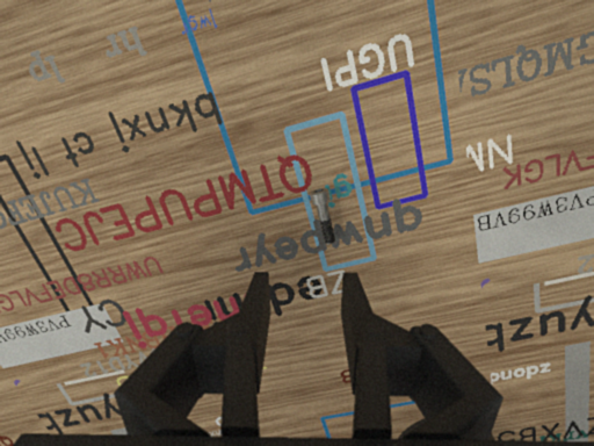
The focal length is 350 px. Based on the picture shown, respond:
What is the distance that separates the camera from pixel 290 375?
0.288 metres

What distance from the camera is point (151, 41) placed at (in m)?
0.201

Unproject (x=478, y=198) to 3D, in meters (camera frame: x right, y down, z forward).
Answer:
(0.120, -0.017, 0.228)

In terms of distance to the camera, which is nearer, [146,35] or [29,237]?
[146,35]

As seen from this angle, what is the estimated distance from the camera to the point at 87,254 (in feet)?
0.830

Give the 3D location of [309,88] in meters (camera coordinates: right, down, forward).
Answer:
(0.007, -0.081, 0.208)

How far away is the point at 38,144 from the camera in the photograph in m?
0.225

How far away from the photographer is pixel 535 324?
0.262 m

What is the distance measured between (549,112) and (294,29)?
0.525ft

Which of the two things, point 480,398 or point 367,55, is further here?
point 367,55

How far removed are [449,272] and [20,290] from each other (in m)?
0.324

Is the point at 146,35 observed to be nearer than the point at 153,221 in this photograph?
Yes

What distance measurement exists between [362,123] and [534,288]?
175mm

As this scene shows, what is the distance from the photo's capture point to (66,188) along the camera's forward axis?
0.772ft

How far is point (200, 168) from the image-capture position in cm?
22.7

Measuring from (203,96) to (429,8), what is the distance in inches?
5.45

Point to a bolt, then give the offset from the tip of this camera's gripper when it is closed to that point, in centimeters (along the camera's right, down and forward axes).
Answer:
[324,213], offset (1.4, -3.3, 9.4)

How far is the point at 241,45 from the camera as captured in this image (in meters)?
0.201
